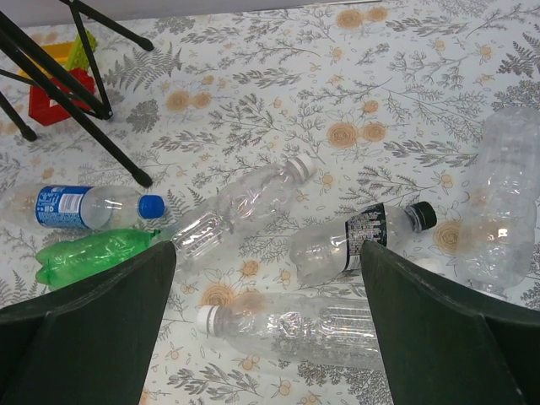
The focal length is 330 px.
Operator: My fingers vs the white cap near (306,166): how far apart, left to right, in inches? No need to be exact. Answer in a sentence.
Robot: The lateral move that lines the hand up with the white cap near (306,166) is 2 in to the right.
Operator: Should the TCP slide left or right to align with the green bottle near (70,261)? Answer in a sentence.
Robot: To center on the green bottle near (70,261), the arm must translate left.
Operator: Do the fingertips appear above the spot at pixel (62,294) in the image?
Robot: Yes.
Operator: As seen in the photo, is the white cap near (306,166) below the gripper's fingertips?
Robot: No.
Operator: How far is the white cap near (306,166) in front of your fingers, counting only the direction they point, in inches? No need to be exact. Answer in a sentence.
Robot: Projected onto the approach axis, the distance from the fingertips to the white cap near (306,166) comes to 8 in.
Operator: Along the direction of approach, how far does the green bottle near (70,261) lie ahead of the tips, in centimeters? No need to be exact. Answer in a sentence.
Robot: To be level with the green bottle near (70,261), the gripper must still advance 12 cm.
